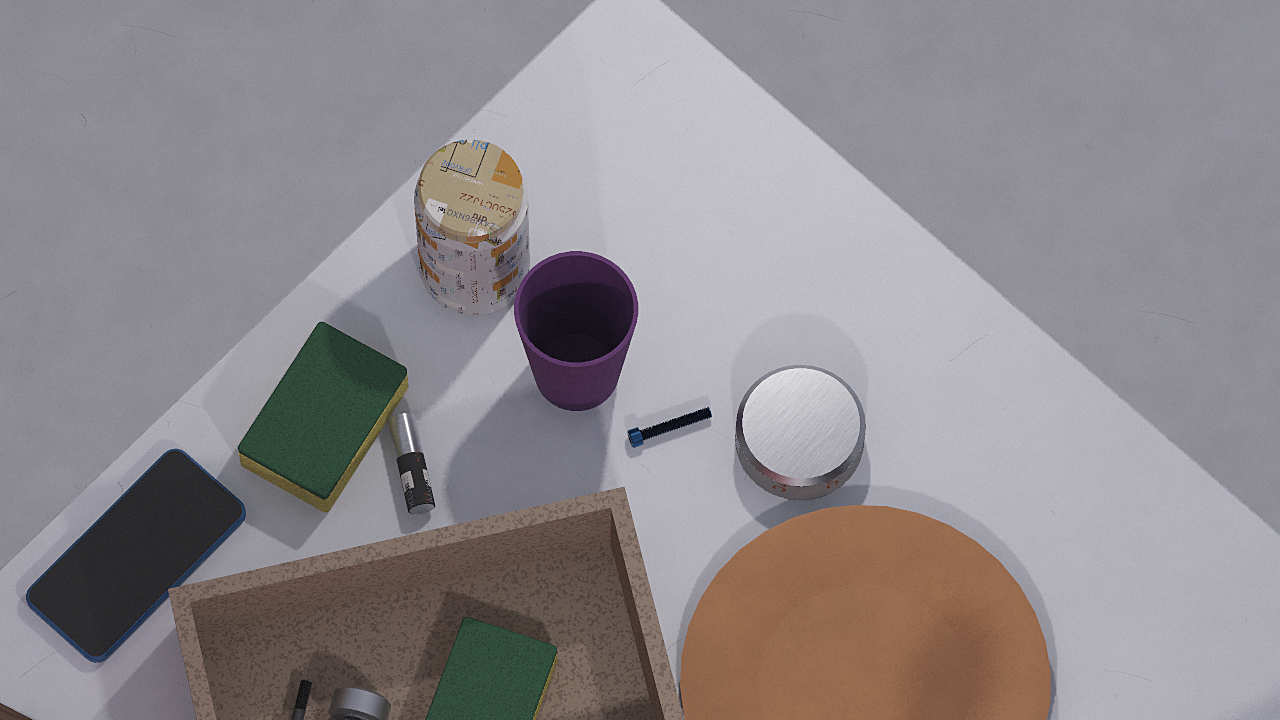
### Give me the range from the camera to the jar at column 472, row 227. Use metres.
3.73

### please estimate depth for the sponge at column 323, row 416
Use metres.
3.79

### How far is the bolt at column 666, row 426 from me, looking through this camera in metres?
3.82

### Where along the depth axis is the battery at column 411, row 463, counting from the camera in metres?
3.80

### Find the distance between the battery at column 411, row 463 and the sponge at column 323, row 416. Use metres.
0.07

